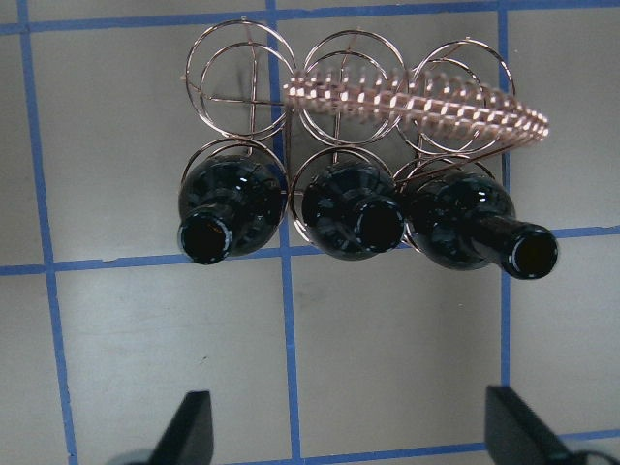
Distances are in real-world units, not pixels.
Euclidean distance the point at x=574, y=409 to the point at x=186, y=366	44 cm
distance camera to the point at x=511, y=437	13 cm
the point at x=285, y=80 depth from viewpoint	45 cm
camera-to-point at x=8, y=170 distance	45 cm
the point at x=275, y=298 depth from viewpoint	48 cm
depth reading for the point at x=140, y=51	44 cm
